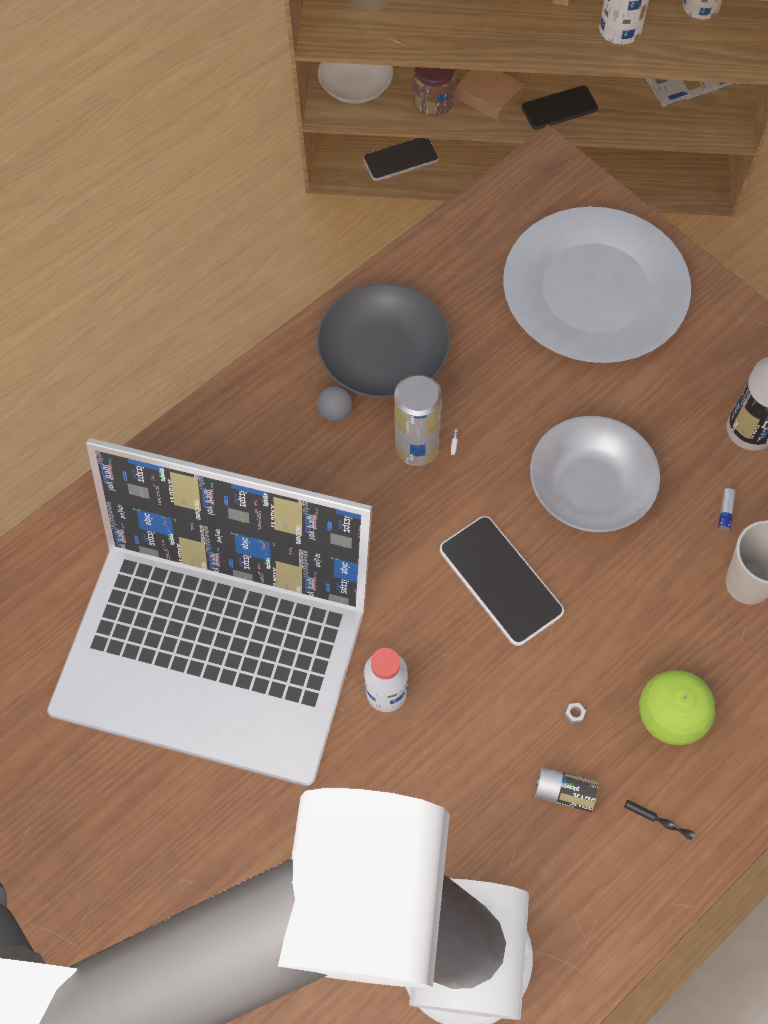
Judging by eye, the laptop @ column 217, row 614 is 1.37 m from the camera.
Judging by eye, the bowl @ column 382, row 338 is 1.52 m from the camera.
The can @ column 417, row 419 appears at a camera distance of 1.34 m.
Measured from the camera, the battery @ column 566, row 789 is 1.26 m away.
From the viewpoint of this photo, the surface at column 261, row 680 is 1.33 m away.
Looking through the camera, the surface at column 627, row 937 is about 1.23 m away.
